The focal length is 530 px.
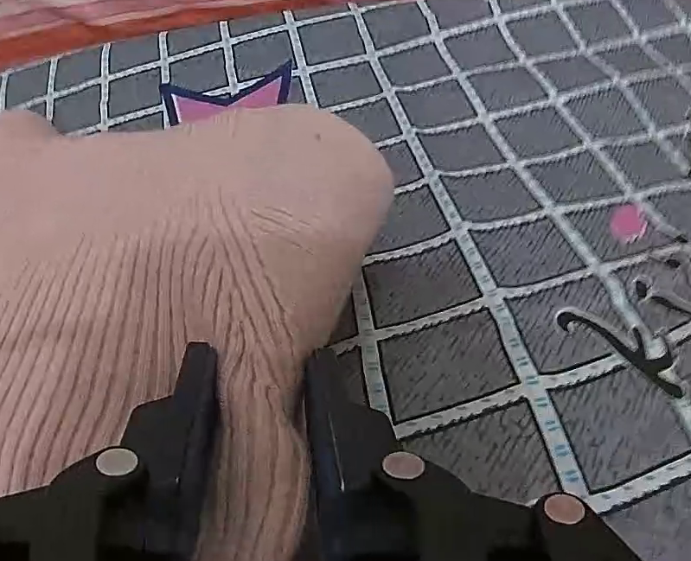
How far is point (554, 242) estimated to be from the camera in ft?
0.62

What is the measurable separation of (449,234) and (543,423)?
0.09m

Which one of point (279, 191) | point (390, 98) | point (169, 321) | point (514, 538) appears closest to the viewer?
point (514, 538)

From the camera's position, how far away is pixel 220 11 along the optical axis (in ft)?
1.15

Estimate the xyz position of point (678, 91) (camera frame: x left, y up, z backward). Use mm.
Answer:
(-192, 98, -243)

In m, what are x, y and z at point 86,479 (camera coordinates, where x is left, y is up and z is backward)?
(0.038, -0.032, -0.071)

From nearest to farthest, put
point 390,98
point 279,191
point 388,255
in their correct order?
point 279,191
point 388,255
point 390,98

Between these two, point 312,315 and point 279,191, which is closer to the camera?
point 312,315

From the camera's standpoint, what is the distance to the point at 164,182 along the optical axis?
0.604ft

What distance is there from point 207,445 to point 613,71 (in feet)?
0.94

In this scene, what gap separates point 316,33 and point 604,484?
0.29 m

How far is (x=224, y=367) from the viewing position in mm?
113

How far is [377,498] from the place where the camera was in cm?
8.0

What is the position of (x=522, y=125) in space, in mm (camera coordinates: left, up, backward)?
(-91, 75, -250)

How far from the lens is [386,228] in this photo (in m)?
0.21

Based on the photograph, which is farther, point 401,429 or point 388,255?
point 388,255

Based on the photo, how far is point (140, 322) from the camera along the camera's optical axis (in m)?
0.13

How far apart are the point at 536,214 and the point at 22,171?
0.23 m

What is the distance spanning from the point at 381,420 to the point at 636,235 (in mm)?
145

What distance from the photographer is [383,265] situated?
0.19 m

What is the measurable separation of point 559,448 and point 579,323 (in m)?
0.05

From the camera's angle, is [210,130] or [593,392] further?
[210,130]

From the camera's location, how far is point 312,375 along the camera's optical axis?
4.37 inches
